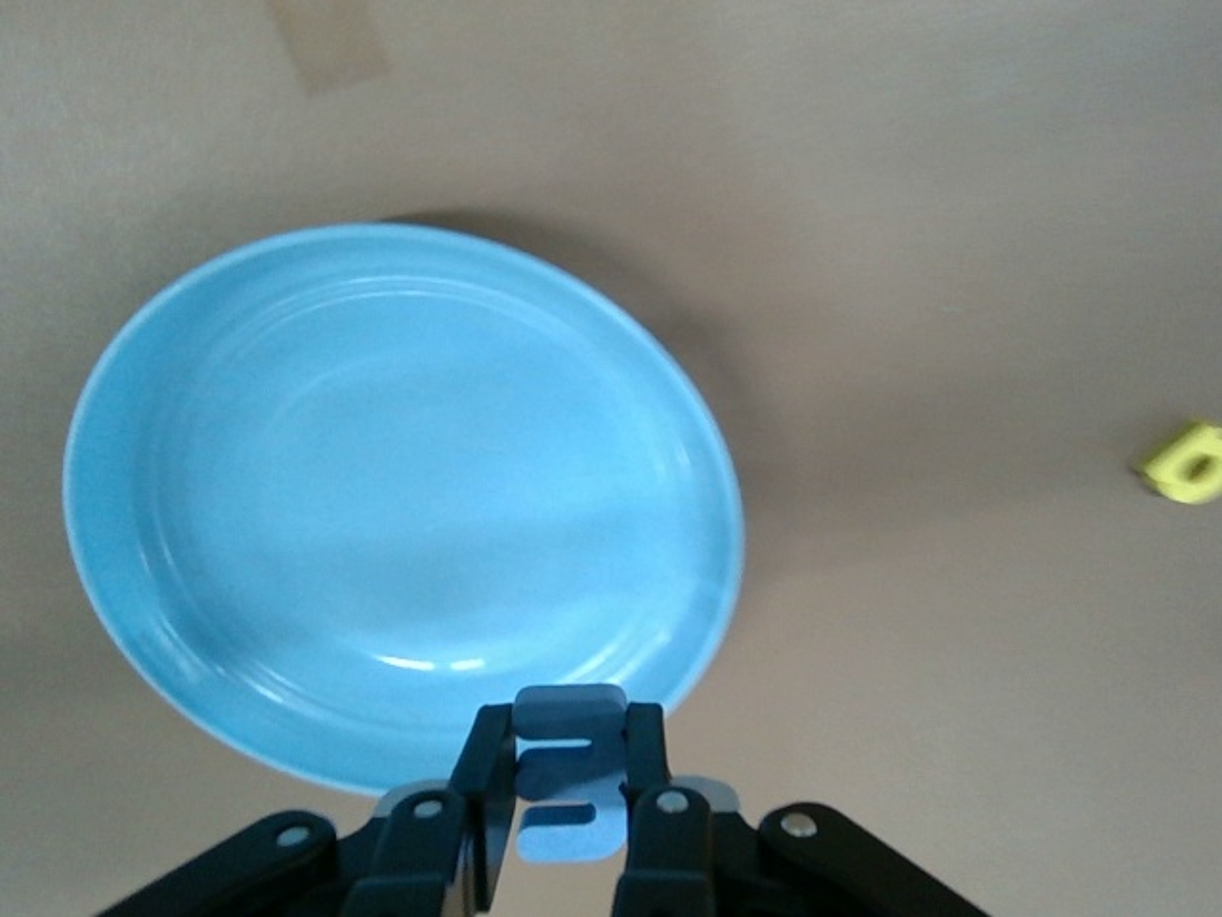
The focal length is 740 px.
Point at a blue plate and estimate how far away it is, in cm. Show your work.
Position in the image: (392, 482)
Edges: (86, 590), (701, 402)
Size in pixels = sqrt((701 - 86)**2 + (590 - 402)**2) = 643 px
Actual size ~ 18.9 cm
Depth = focal length * actual size / size in pixels = 740 * 18.9 / 643 = 21.8 cm
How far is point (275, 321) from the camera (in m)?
0.21
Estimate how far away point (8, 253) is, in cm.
20.2
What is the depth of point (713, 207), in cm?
20.7
